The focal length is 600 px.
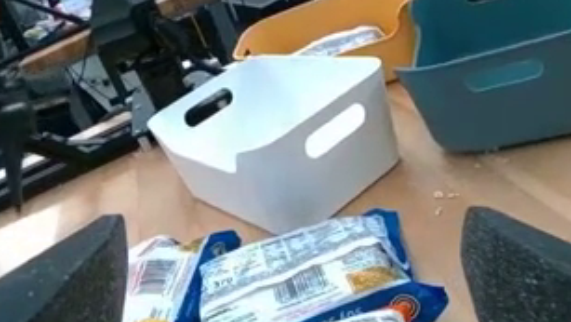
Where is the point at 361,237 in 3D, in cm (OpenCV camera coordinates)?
(4.4, 4.5, 35.9)

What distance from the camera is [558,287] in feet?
0.261

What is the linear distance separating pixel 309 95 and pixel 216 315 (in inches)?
10.04

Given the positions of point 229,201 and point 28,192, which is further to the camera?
point 28,192

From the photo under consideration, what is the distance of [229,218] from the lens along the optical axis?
503 millimetres

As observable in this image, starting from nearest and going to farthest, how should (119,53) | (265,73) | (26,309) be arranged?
(26,309), (265,73), (119,53)

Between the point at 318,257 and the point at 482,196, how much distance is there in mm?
130

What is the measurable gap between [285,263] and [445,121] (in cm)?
16.6

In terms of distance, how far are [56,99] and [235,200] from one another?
0.172 meters

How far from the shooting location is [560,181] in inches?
15.56

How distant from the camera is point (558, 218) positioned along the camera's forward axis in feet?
1.206

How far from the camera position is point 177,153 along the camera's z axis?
50.5cm

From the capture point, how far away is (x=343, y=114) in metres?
0.457

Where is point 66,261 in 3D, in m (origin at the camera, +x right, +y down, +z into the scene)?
(-0.032, 0.014, 0.084)

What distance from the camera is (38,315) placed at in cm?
7.0

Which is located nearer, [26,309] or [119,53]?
[26,309]

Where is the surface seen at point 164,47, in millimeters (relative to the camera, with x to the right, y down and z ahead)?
(-148, -137, 712)

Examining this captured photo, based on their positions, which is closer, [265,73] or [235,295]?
[235,295]

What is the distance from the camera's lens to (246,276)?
362 mm

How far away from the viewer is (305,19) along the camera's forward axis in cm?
70.8

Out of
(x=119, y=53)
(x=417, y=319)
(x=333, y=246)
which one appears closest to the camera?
(x=417, y=319)

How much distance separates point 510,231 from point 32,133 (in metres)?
0.450
